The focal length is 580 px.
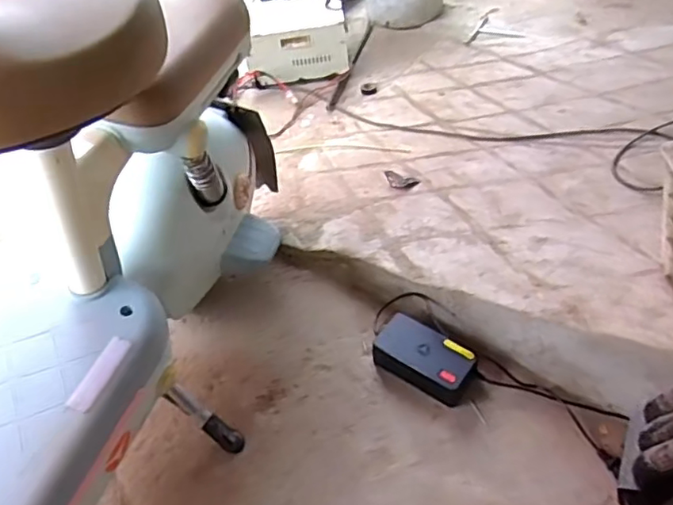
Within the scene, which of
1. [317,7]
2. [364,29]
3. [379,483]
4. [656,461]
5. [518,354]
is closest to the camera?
[656,461]

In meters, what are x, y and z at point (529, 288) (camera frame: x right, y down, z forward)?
(0.319, 0.059, 0.972)

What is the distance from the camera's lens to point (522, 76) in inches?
58.21

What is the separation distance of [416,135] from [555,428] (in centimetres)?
75.7

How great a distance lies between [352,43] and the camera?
1.87 meters

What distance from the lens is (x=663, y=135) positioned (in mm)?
1158

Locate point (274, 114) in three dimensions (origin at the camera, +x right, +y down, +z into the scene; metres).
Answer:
(-0.172, -0.384, 1.613)

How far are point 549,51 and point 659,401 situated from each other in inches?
44.79

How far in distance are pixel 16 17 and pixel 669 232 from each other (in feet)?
2.80

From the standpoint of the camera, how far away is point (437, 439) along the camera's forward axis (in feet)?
3.10

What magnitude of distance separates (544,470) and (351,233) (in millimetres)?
542

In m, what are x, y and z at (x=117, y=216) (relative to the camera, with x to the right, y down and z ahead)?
(-0.320, -0.053, 0.845)

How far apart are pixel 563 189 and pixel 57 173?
0.91 meters

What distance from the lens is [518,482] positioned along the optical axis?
885 mm

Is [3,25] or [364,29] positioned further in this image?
[364,29]

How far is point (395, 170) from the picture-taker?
131.1cm

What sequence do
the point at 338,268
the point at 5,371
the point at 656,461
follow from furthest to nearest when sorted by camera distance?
the point at 338,268
the point at 5,371
the point at 656,461

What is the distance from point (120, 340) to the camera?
75.3cm

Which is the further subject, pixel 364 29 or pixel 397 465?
pixel 364 29

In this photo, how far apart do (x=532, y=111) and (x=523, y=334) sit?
67.7cm

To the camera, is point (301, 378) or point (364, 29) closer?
point (301, 378)

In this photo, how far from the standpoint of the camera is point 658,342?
0.85 metres

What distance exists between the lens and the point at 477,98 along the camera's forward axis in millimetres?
1486
